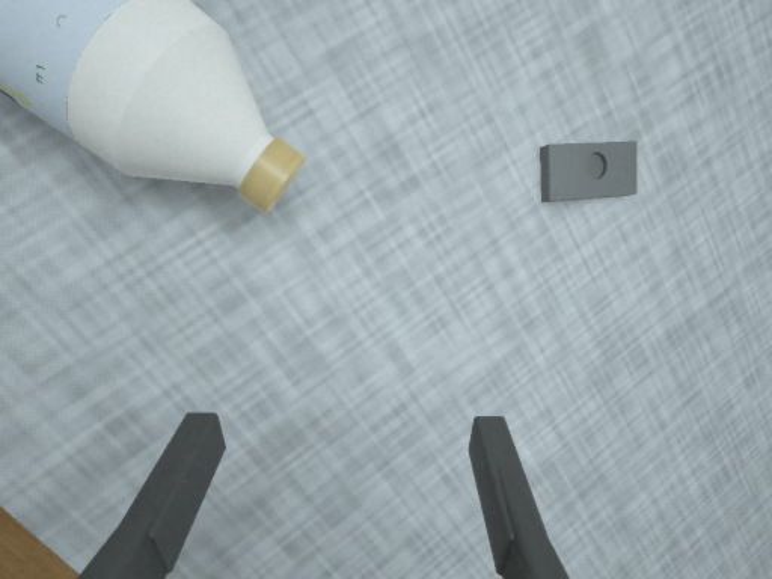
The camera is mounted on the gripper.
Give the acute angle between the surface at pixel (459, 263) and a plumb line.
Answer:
90°
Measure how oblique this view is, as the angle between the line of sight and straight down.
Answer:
16°
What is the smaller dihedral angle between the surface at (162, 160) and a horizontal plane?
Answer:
61°
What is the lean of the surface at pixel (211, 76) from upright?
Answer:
47°
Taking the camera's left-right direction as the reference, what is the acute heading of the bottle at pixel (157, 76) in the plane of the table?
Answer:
36°
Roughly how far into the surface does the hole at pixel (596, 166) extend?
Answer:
0.3 centimetres
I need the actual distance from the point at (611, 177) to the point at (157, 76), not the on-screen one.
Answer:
23.9 centimetres
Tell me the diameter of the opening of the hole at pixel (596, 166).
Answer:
1.6 centimetres
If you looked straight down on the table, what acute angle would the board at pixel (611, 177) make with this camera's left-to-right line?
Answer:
5°
